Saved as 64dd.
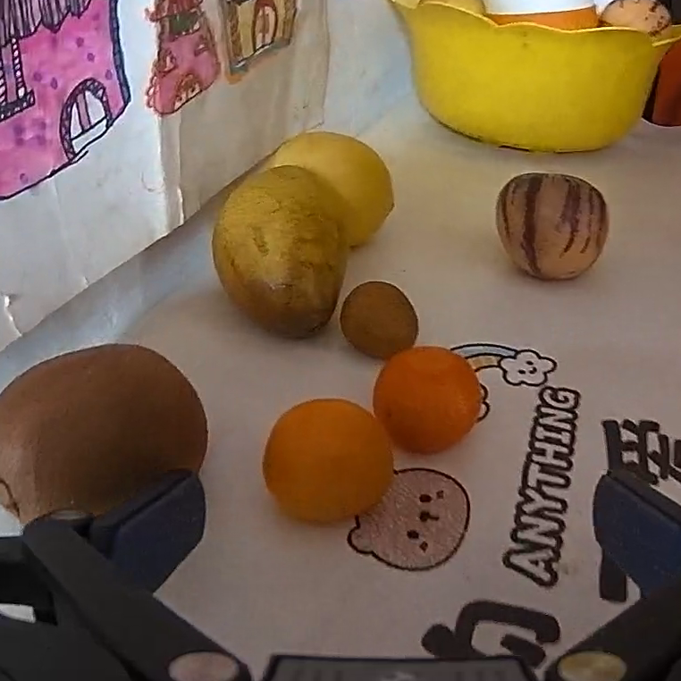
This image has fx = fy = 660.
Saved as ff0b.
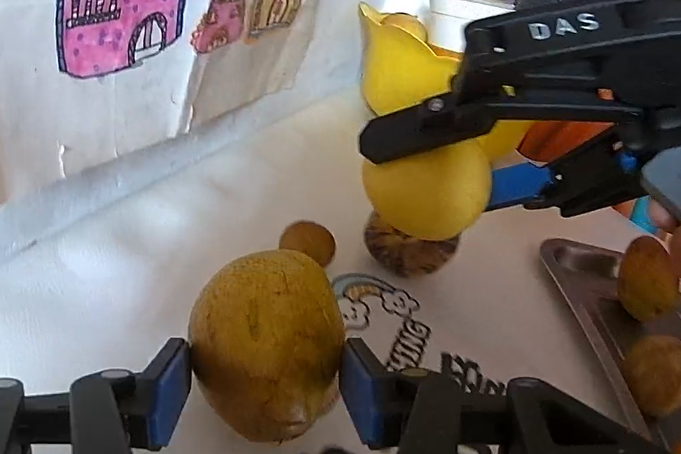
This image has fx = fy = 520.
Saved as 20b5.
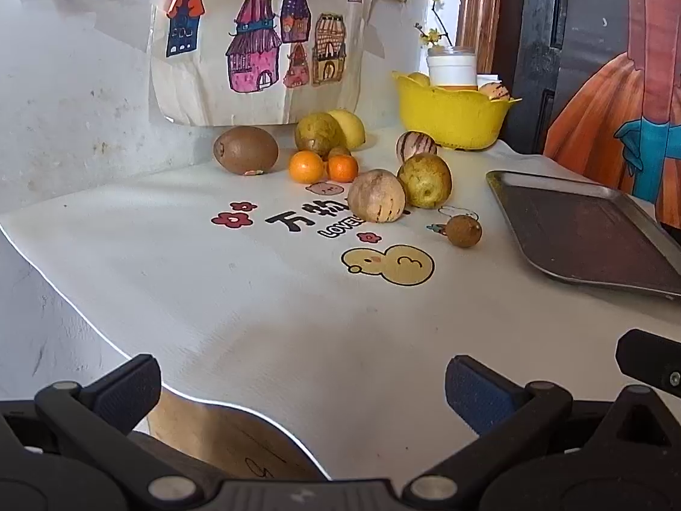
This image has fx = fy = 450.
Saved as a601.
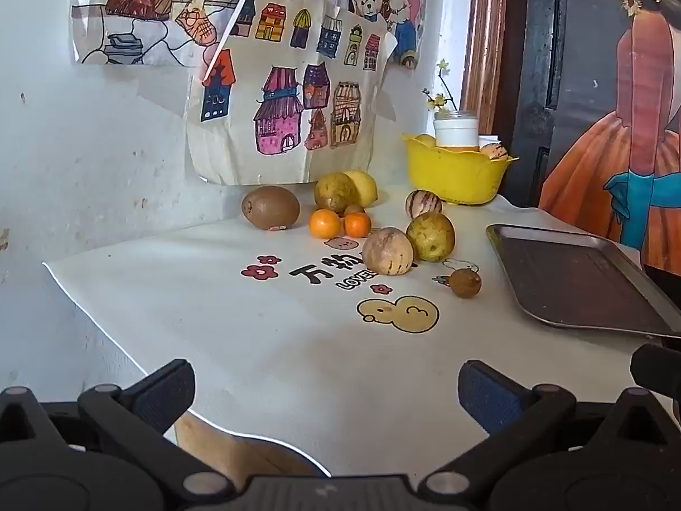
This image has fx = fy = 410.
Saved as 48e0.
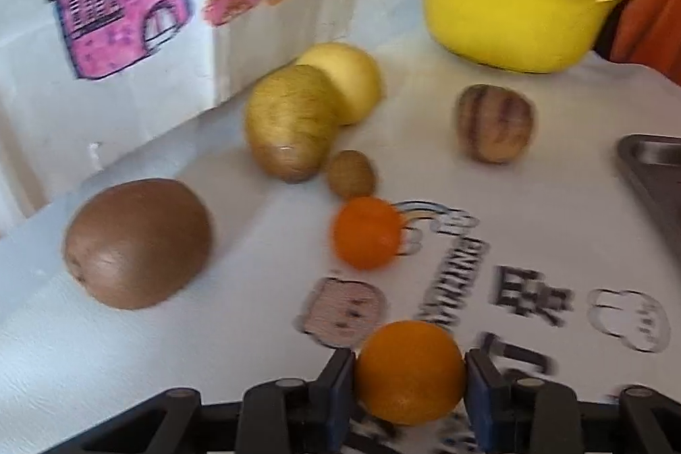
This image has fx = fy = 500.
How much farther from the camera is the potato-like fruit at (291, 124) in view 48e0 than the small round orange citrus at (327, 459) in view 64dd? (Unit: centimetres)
8.0 centimeters.

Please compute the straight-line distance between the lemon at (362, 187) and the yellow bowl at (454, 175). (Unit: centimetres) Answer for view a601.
17.8 centimeters.

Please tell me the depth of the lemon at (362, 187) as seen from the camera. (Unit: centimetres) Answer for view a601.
57.5 centimeters.

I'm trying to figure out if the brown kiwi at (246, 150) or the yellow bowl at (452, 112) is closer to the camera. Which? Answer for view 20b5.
The brown kiwi.

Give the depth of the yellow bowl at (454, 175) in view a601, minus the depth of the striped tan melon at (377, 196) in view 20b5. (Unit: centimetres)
30.0 centimeters.

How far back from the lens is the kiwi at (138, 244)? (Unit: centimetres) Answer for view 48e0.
16.3 centimeters.

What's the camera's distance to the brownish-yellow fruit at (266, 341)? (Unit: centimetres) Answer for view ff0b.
12.7 centimeters.

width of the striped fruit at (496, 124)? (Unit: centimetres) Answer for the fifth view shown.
4.8 centimeters.

